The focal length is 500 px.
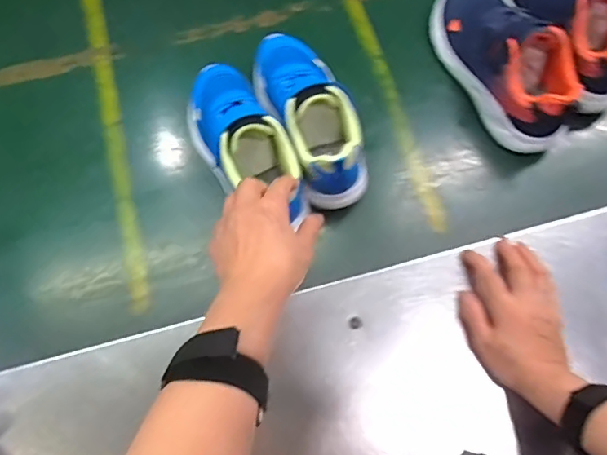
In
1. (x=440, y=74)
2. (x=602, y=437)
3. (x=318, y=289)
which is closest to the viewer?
(x=602, y=437)

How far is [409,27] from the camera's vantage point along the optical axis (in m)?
0.676

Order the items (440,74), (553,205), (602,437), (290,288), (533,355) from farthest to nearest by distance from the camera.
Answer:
(440,74) > (553,205) > (533,355) > (602,437) > (290,288)

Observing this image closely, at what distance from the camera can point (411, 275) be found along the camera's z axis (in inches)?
21.30

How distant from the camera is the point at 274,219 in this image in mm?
380

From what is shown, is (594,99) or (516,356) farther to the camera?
(594,99)

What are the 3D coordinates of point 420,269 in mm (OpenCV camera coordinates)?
(125, 45, 543)

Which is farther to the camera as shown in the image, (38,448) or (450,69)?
(450,69)

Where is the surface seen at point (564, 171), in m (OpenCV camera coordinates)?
(0.307, -0.066, 0.604)

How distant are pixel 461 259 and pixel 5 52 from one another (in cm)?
69.8

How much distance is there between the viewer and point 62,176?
2.009ft

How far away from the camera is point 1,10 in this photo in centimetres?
70.3

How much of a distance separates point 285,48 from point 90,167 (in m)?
0.284

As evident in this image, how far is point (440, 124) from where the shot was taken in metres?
0.657

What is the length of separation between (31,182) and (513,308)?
22.67 inches

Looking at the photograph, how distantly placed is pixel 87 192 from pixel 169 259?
13.9 centimetres

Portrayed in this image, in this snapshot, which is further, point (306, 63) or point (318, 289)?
point (306, 63)

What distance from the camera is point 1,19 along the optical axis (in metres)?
0.706

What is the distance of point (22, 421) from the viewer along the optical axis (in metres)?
0.480

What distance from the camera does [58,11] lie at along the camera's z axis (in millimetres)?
723

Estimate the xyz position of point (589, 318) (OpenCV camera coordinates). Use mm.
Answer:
(303, 96, 548)

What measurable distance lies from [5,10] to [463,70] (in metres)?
0.654

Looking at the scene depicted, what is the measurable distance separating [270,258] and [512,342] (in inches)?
10.49
